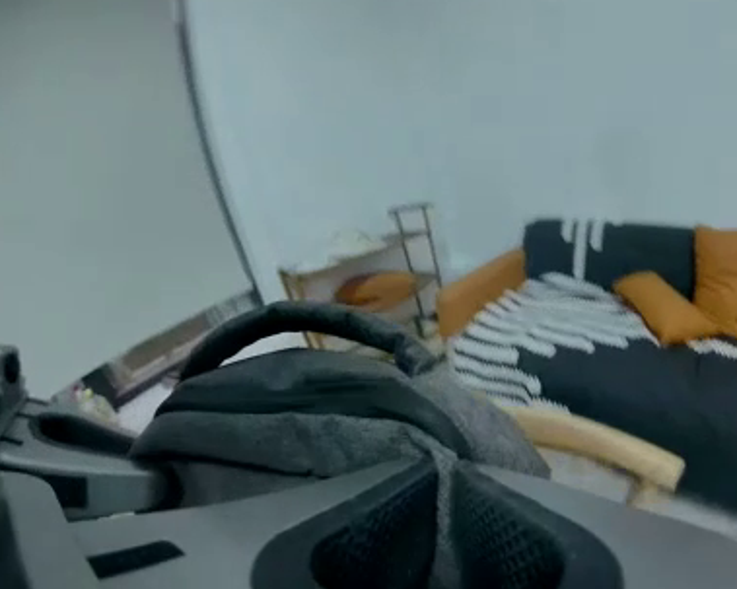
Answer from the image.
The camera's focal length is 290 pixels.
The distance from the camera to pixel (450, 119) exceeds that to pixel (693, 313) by ninety-six centimetres.
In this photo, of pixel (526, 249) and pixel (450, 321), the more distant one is pixel (526, 249).
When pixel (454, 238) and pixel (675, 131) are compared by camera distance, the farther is pixel (454, 238).
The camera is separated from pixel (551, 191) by one hundred twenty-seven centimetres.
